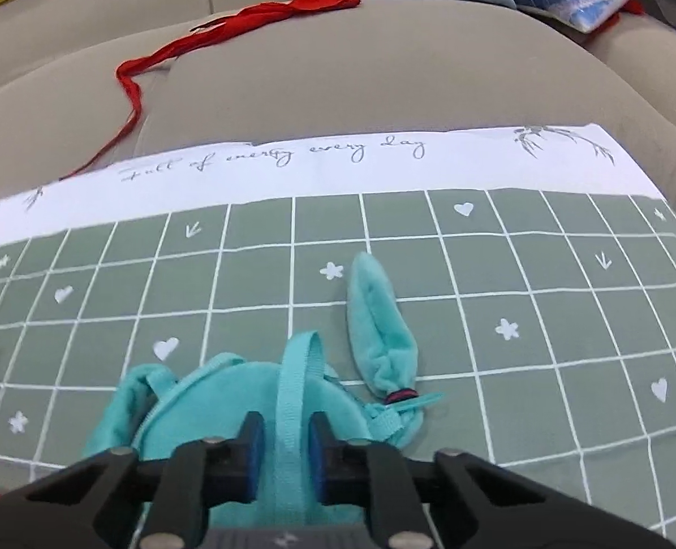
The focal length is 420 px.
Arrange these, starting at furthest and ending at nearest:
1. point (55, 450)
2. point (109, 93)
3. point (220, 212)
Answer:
point (109, 93), point (220, 212), point (55, 450)

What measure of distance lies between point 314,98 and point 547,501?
0.413 m

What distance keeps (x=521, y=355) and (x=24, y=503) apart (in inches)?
8.40

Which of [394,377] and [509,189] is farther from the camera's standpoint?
[509,189]

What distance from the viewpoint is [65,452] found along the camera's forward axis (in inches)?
6.78

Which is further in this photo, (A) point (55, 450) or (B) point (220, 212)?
(B) point (220, 212)

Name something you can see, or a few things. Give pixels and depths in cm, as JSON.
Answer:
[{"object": "teal webbing strap", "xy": [297, 389], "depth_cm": 14.8}, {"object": "turquoise plush pouch", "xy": [239, 395], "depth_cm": 15.5}, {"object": "counter", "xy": [521, 395], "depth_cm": 18.7}, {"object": "red ribbon", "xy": [239, 25], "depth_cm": 53.4}, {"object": "beige sofa", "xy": [349, 83], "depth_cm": 42.3}]

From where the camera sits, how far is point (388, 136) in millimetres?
345

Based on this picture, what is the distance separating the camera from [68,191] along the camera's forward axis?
0.336 m

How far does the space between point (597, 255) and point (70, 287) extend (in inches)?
14.16

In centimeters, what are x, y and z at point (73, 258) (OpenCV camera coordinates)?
(-19.4, -1.7, 27.1)

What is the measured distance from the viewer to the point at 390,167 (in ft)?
1.030

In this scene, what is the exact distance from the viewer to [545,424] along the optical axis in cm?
17.6

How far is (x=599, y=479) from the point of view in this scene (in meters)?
0.154

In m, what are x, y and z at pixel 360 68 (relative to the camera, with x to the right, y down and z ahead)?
(0.031, -0.236, 0.445)

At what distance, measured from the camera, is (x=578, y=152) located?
0.332 m

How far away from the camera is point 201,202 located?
0.980 feet

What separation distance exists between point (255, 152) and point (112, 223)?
0.130 metres
